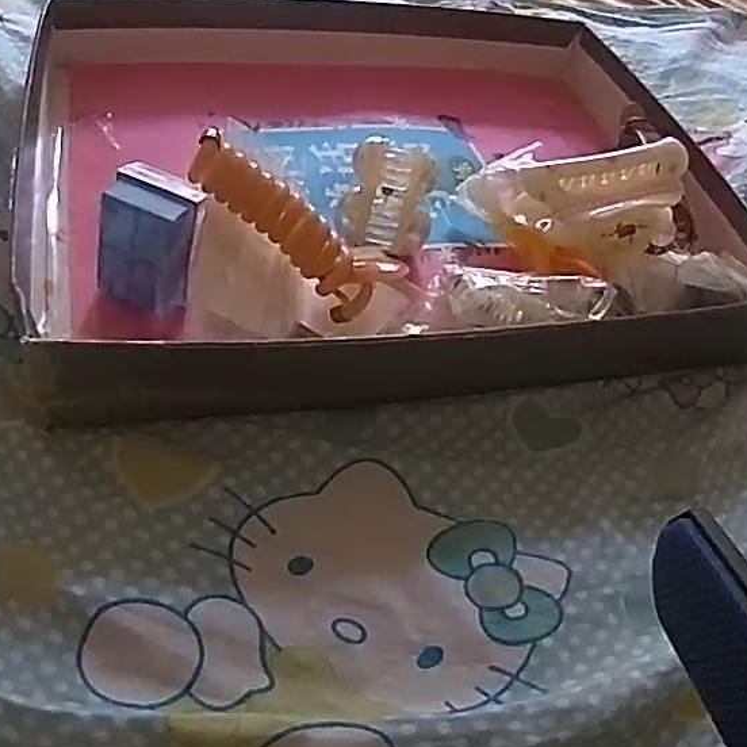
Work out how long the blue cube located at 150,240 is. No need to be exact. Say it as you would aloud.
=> five centimetres
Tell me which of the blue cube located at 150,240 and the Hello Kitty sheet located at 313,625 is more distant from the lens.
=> the blue cube
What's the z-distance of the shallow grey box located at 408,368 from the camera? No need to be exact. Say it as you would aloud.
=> twenty-six centimetres
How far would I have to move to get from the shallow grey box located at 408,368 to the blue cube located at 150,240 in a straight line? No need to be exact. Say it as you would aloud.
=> nine centimetres
